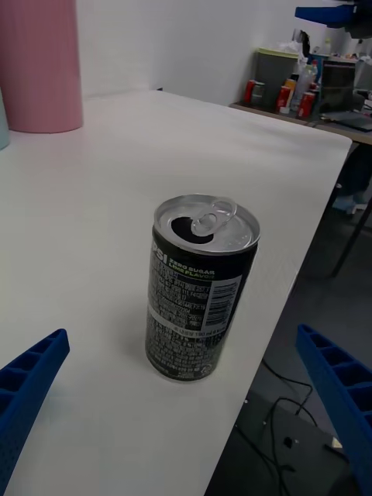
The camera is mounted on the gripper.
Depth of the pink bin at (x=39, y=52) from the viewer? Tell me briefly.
From the viewpoint of this photo, the pink bin at (x=39, y=52) is 0.454 m away.
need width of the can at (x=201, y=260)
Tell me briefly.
The true width of the can at (x=201, y=260) is 0.048 m.
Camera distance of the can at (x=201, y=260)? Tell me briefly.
The distance from the camera to the can at (x=201, y=260) is 0.132 m.
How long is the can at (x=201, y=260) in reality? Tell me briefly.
The estimate for the length of the can at (x=201, y=260) is 0.110 m.
